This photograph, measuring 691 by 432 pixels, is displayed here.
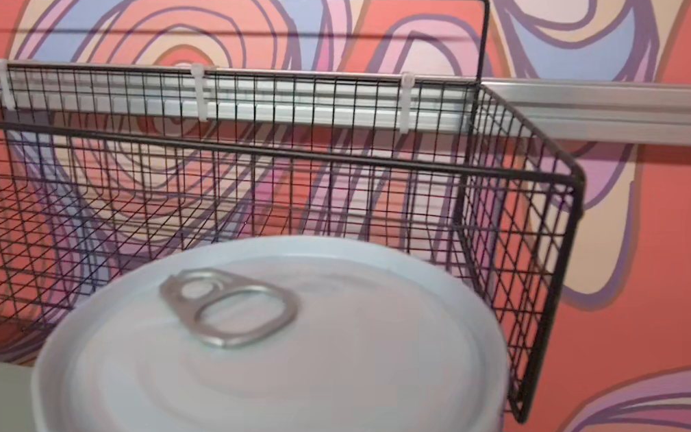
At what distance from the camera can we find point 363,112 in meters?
0.289

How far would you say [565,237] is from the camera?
0.486 feet

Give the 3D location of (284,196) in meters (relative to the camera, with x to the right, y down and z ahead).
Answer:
(-0.051, -0.015, 0.363)

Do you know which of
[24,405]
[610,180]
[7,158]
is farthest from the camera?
[7,158]

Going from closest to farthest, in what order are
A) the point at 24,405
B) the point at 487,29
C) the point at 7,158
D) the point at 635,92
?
the point at 24,405
the point at 635,92
the point at 487,29
the point at 7,158

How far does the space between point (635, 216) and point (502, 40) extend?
0.145m

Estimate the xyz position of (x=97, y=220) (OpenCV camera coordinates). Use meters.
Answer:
(-0.218, 0.004, 0.378)

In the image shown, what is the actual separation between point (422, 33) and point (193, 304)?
0.914 feet

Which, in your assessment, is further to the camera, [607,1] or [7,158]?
[7,158]

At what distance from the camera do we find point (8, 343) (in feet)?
1.387

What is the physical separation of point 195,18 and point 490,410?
0.330m

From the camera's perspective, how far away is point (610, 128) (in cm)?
29.6

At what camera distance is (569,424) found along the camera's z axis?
400 mm

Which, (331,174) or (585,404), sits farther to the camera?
(585,404)

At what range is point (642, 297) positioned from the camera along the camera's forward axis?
0.363 metres

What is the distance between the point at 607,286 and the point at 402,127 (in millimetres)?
194

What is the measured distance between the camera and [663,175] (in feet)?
1.098

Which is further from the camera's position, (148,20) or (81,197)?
(81,197)

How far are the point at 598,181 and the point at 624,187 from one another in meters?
0.017

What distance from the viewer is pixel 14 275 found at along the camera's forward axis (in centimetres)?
40.0

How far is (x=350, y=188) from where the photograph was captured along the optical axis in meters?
0.357

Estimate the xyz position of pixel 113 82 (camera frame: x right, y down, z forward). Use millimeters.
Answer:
(-164, -87, 299)

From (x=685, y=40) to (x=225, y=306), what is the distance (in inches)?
13.34
